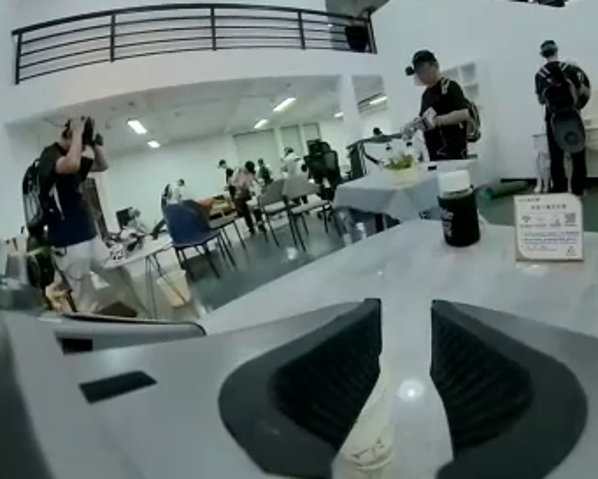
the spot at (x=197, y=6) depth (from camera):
3.4 m
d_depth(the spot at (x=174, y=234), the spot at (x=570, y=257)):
2.7 m
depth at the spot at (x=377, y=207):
1.4 m
